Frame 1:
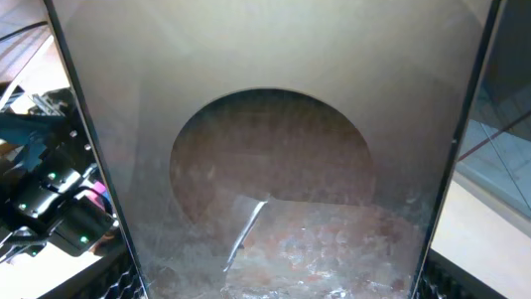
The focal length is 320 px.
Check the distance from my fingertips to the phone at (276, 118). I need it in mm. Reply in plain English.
My estimate: 44 mm.
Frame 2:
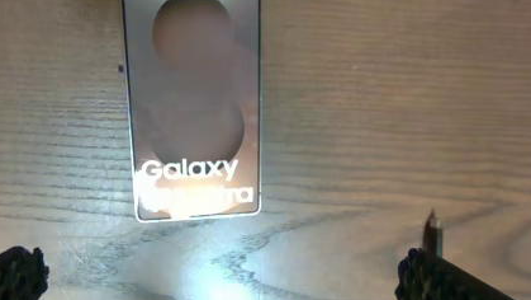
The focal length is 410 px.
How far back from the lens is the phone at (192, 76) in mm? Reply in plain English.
It's 236 mm away.
